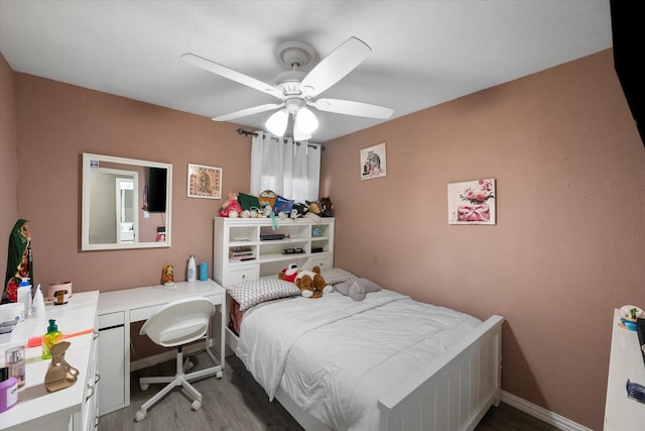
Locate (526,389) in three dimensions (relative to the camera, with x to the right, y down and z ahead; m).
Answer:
(1.51, 1.28, 1.96)

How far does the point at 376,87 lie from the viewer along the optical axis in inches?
83.0

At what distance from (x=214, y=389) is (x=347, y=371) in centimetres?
143

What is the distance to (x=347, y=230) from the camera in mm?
3420

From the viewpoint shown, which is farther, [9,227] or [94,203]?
[94,203]

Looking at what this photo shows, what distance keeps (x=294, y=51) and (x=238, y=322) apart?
7.47 ft

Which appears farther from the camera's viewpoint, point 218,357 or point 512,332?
point 218,357

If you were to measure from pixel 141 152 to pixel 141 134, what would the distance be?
0.17 meters

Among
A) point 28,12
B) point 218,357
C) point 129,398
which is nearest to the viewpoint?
point 28,12

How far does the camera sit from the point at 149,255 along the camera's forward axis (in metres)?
2.52

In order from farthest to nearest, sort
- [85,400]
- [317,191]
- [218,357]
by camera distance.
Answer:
1. [317,191]
2. [218,357]
3. [85,400]

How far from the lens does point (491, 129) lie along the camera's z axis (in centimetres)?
212

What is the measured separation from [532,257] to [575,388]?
2.84 ft

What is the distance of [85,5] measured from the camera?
1.31m

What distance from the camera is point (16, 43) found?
161 cm

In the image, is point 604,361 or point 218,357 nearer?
point 604,361

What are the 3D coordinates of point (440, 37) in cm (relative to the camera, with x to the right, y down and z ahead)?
(68, -101, 152)

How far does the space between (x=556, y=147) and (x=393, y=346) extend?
173cm

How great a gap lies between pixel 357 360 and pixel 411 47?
6.12 feet

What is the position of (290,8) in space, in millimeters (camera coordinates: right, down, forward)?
(-157, -1020, 1310)

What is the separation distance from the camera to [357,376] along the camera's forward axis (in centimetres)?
137

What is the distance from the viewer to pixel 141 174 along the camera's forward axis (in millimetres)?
2436

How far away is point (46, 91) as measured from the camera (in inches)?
80.5
